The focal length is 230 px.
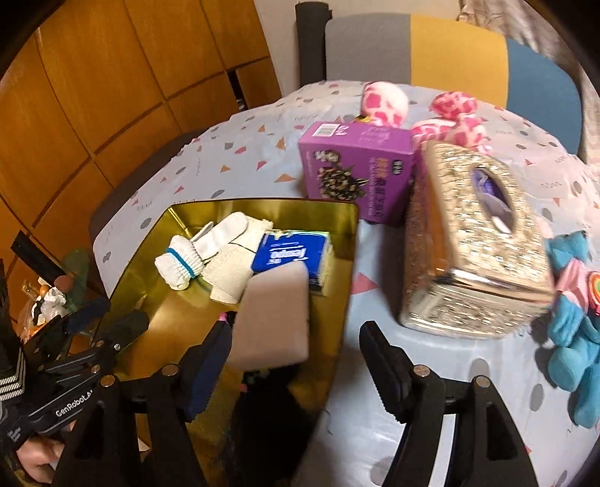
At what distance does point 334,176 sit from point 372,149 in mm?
56

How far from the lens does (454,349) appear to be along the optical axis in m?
0.165

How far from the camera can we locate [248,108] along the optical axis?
105.7 centimetres

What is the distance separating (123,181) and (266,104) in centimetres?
95.0

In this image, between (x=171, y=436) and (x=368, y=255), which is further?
(x=368, y=255)

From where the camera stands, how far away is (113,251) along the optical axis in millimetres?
380

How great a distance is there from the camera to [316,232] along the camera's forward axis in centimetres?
23.8

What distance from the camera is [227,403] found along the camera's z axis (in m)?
0.181

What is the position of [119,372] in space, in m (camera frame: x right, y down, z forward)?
(-0.235, 0.148, 0.215)

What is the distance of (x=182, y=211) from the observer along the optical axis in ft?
1.015

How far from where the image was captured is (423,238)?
15.0cm

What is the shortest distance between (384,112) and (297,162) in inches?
6.86

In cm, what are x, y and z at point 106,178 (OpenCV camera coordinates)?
(-72.7, -32.1, 62.5)

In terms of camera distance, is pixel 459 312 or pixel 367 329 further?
pixel 459 312

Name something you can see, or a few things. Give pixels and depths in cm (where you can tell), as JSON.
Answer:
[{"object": "sock", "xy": [179, 262], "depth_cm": 23.5}, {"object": "glittery box", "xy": [476, 239], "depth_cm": 11.2}, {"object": "tissue pack", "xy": [287, 250], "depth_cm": 23.0}, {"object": "blue plush toy", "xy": [573, 337]}, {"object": "bench", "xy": [375, 307], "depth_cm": 20.7}, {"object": "purple box", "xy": [356, 168], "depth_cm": 21.3}]

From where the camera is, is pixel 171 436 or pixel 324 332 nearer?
pixel 171 436

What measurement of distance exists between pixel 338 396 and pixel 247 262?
15.9 cm

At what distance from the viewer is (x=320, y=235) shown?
23.4cm
